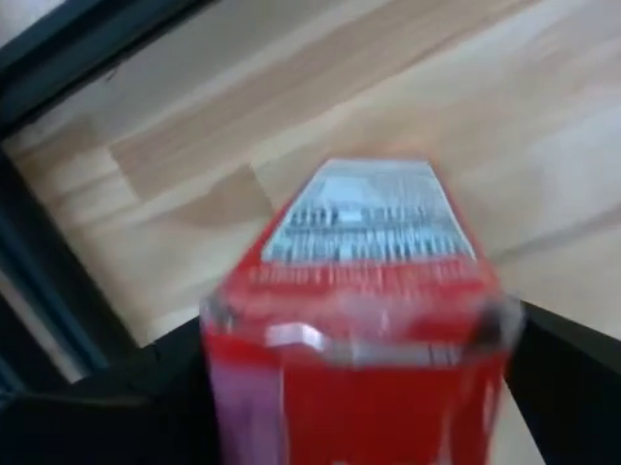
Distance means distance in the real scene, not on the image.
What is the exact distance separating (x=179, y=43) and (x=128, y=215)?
3.02 inches

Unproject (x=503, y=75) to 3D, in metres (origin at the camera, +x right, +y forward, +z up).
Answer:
(0.068, 0.143, 0.055)

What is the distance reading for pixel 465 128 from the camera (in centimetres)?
15.1

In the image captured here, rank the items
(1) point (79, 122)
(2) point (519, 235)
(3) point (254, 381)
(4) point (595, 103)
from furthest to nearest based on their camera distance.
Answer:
(1) point (79, 122), (2) point (519, 235), (4) point (595, 103), (3) point (254, 381)

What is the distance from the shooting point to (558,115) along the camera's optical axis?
0.469 feet

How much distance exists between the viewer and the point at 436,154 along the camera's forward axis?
0.16 m

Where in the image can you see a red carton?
[360, 322]

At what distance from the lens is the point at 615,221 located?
15.1 cm

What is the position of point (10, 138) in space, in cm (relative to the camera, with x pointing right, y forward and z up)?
(-13.1, 19.1, 4.1)

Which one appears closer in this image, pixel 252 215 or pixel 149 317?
pixel 252 215

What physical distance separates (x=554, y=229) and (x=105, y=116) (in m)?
0.19

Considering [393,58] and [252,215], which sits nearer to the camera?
[393,58]

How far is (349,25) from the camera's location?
0.15 m

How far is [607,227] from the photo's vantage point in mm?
152

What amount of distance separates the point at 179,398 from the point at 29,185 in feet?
0.57

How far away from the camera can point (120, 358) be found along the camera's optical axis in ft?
0.67

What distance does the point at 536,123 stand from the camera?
145 millimetres

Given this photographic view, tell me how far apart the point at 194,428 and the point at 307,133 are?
0.387 feet
